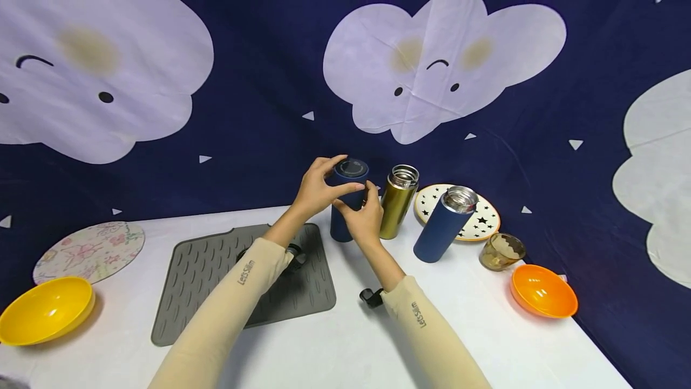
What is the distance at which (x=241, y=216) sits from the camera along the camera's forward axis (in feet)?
2.079

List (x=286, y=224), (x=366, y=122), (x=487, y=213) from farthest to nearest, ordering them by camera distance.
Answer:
1. (x=487, y=213)
2. (x=366, y=122)
3. (x=286, y=224)

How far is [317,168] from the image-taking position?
444mm

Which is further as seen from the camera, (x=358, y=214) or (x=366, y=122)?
(x=366, y=122)

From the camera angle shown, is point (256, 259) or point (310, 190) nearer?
point (256, 259)

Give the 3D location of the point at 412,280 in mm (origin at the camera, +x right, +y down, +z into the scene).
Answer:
(109, 151, 405)

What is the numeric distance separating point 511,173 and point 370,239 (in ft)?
1.428

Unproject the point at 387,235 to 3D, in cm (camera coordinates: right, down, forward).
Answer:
(10.6, 11.0, 62.2)

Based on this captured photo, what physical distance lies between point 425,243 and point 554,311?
0.271m

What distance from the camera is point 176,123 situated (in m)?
0.435

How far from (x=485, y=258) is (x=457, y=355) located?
0.290 meters

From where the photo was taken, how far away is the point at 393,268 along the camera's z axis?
41.9cm

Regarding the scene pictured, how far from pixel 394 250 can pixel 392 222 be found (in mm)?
77

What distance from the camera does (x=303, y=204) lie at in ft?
1.346

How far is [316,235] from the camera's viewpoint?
60.7 centimetres

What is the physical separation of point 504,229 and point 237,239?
663 mm

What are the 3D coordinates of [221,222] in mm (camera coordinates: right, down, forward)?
(-298, 74, 617)

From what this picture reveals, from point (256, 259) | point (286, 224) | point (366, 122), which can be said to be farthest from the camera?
point (366, 122)

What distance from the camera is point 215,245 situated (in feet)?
1.853

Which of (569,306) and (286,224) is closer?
(286,224)

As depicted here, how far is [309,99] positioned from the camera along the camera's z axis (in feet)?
1.497

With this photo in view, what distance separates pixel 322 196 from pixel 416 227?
0.322 m

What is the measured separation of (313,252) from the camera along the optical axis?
22.77 inches
